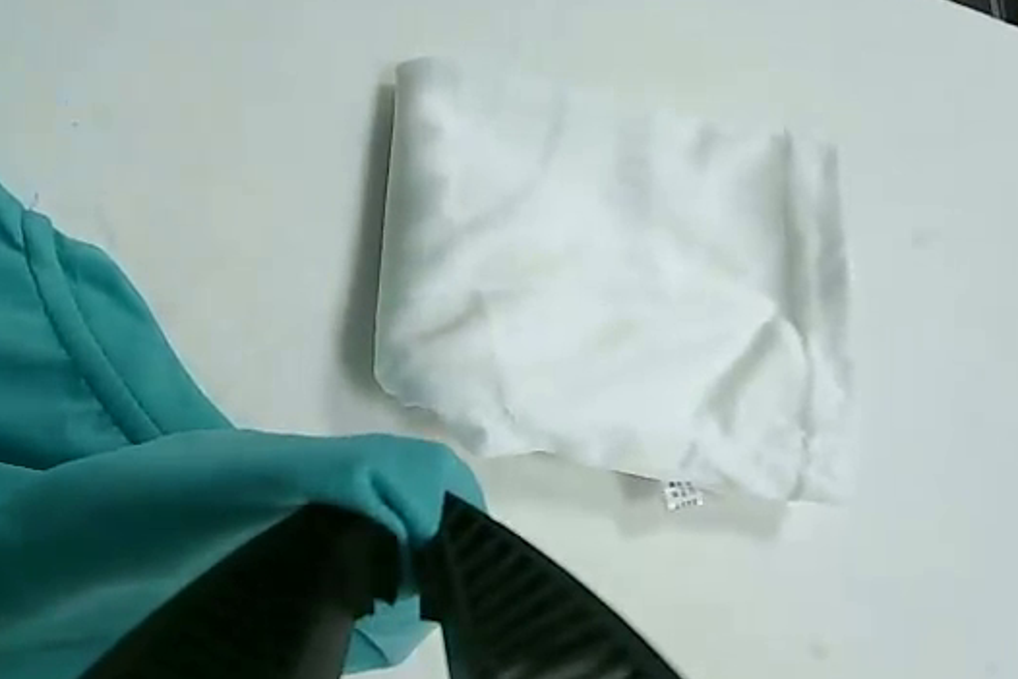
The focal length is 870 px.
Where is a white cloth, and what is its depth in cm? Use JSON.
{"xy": [614, 285], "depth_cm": 27.2}
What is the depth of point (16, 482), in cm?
19.8
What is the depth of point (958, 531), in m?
0.309
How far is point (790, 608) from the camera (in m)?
0.279
